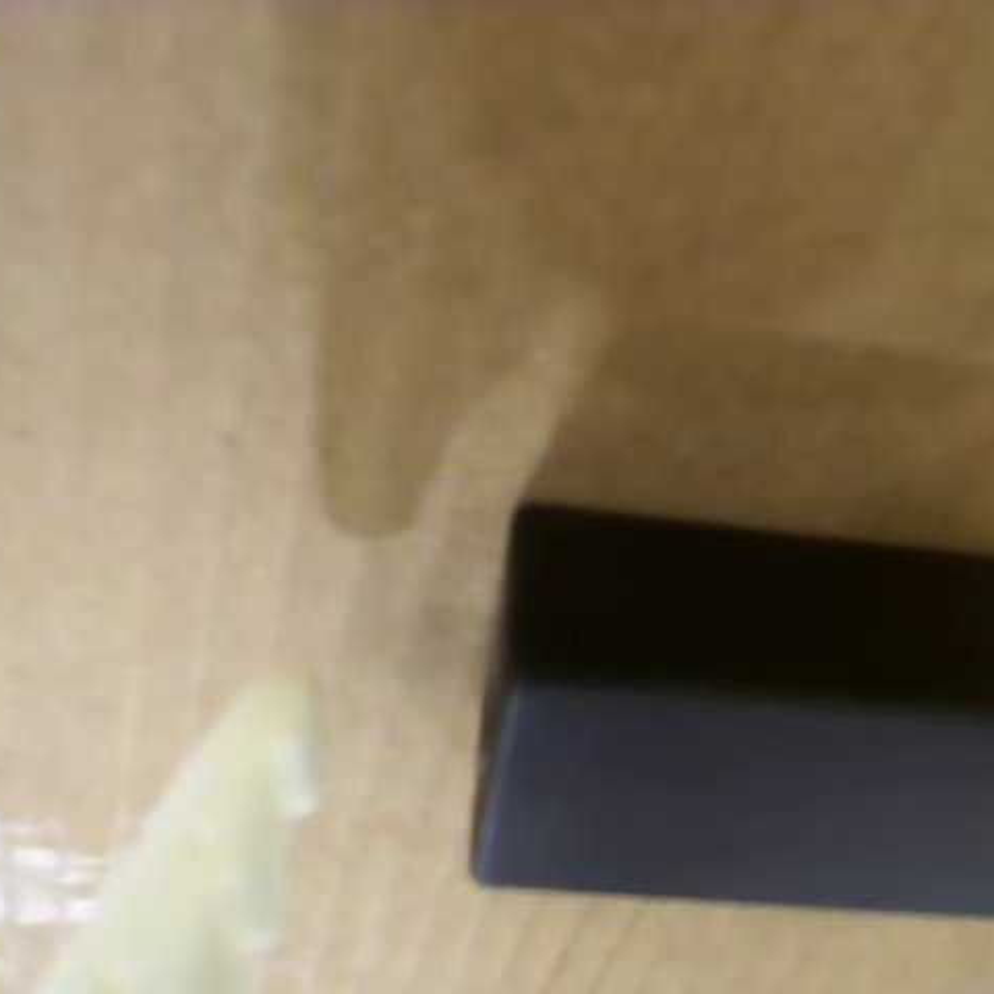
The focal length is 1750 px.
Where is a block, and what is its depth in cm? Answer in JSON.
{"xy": [798, 727], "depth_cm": 9.5}
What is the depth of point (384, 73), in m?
0.09
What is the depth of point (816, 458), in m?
0.10
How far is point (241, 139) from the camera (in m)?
0.09
